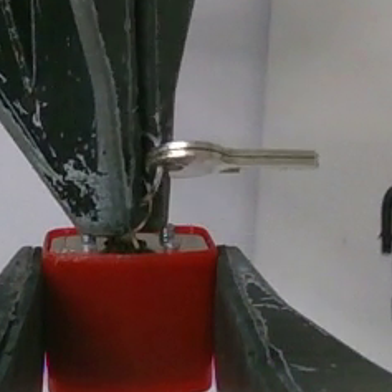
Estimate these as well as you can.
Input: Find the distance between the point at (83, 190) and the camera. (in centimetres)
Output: 13.5 centimetres
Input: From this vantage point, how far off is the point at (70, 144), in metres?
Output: 0.136 metres
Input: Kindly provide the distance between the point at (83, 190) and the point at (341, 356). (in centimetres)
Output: 6.4 centimetres
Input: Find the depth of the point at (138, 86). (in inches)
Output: 5.4 inches
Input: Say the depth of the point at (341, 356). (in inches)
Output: 3.5 inches
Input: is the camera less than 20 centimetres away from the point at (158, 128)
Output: yes
